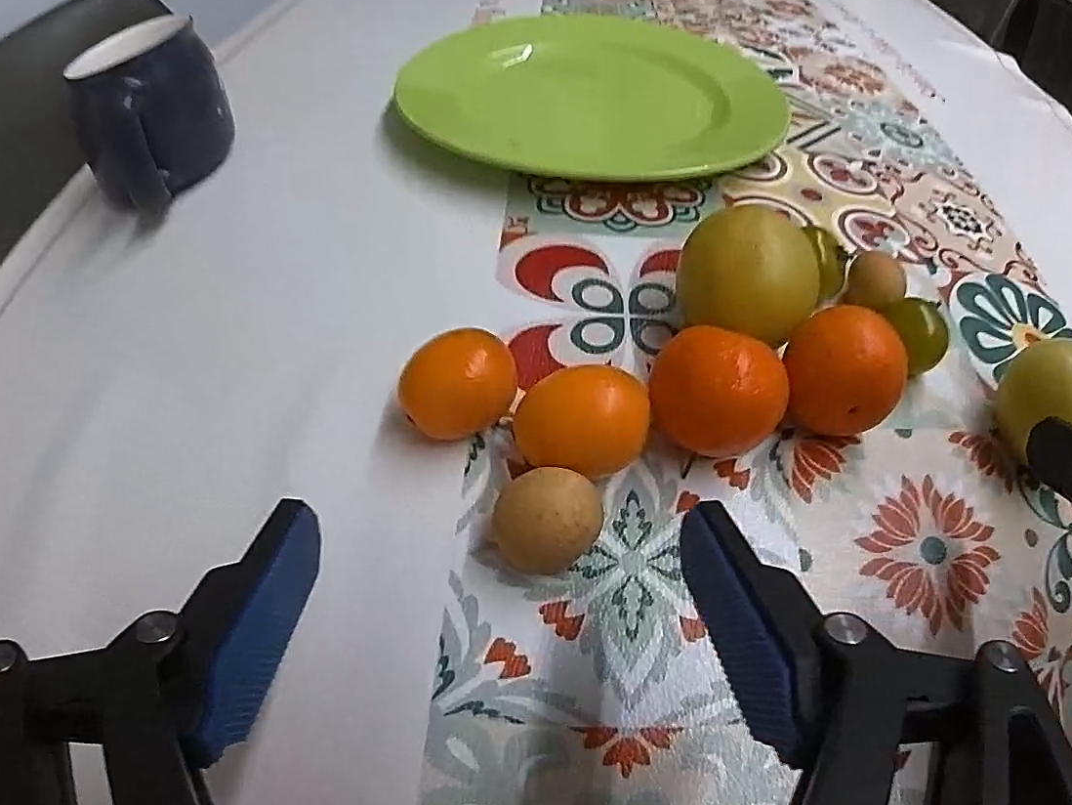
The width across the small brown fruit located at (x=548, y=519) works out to 0.026 meters.
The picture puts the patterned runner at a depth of 0.133 meters.
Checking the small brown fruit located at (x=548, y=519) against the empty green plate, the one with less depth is the small brown fruit.
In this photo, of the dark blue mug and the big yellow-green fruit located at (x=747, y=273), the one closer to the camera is the big yellow-green fruit.
